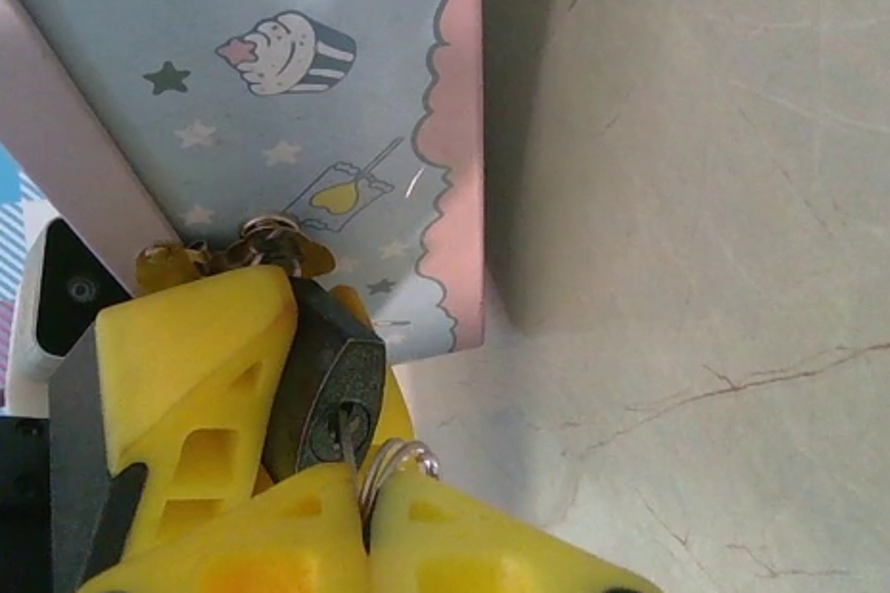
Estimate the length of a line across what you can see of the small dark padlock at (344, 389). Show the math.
Actual size ≈ 1.7 cm
Edge pixels: (281, 378), (383, 396)
Apparent size = √((383 - 281)² + (396 - 378)²) = 104 px
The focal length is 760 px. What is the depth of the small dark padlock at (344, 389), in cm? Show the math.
Distance from the camera = focal length · actual size / apparent size = 760 · 1.7 / 104 = 12.4 cm
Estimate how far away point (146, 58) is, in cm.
10.7
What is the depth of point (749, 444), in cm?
12.0
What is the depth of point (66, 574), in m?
0.125
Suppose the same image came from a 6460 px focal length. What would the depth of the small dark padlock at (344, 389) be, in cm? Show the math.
Distance from the camera = focal length · actual size / apparent size = 6460 · 1.7 / 104 = 105.6 cm
